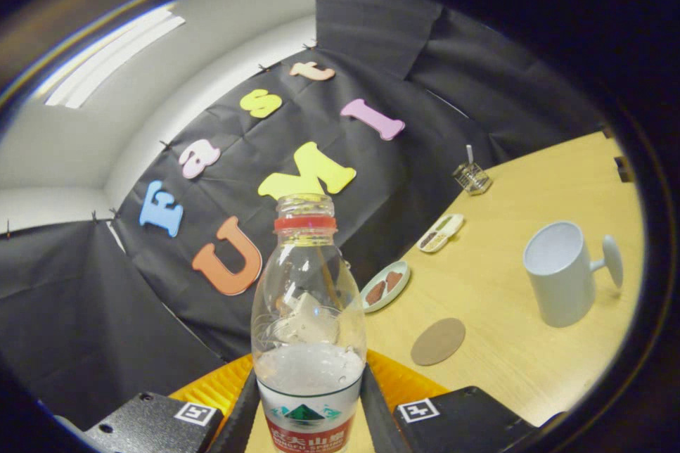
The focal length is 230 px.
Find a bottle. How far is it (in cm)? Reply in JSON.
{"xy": [309, 337], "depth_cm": 9.2}
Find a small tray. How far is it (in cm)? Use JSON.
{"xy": [446, 227], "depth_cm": 63.4}
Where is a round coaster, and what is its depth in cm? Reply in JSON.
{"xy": [439, 340], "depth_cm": 29.4}
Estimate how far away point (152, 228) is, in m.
1.057
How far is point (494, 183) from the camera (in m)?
0.596
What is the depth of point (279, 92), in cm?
90.2
